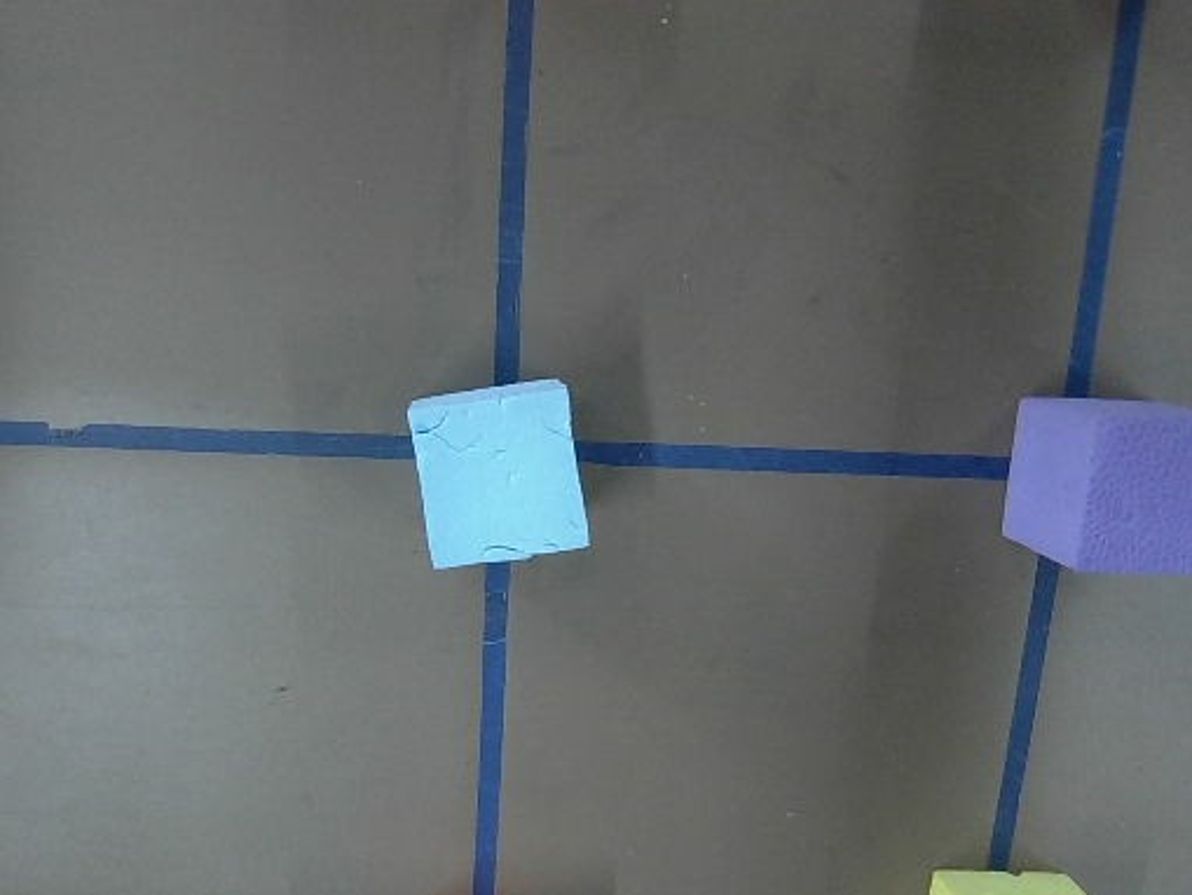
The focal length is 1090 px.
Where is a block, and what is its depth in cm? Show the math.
Position in the image: (495, 448)
Edge pixels: (485, 391), (510, 557)
Apparent size = √((510 − 485)² + (557 − 391)²) = 168 px
True size ≈ 6.2 cm
Depth = focal length × true size / apparent size = 1090 × 6.2 / 168 = 40.2 cm
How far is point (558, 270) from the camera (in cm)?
44.3
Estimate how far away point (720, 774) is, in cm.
49.4
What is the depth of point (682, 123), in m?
0.430
